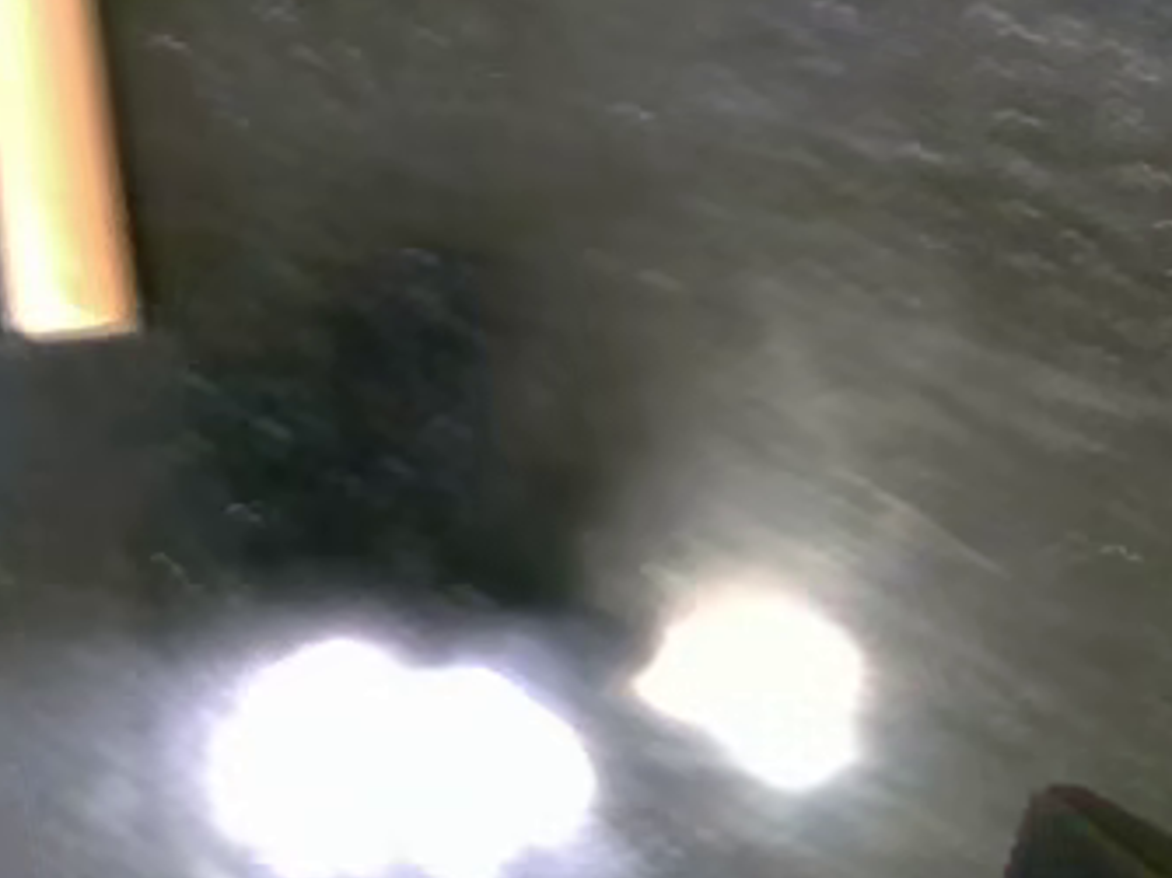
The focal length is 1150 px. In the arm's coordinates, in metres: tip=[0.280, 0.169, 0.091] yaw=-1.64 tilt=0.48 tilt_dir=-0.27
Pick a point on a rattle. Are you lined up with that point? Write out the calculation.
Rattle: pixel (36, 64)
Where the gripper would land: (462, 566)
Gap right in the image ≈ -0.056 m
Gap up in the image ≈ 0.072 m
Image right, in the arm's axes = (cos(yaw), sin(yaw)) = (cos(-1.64), sin(-1.64)) = (-0.069, -0.998)
Image up, in the arm's axes = (-sin(yaw), cos(yaw)) = (0.998, -0.069)
Move = gap right · image right + gap up · image up = -0.056 · (-0.069, -0.998) + 0.072 · (0.998, -0.069) = (0.076, 0.051) m
New position = tip + move = (0.280, 0.169) + (0.076, 0.051) = (0.356, 0.220) m
Distance to move = √(0.076² + 0.051²) = 0.092 m
Lined up (within 0.02 m)? 0.092 ≥ 0.02, so no
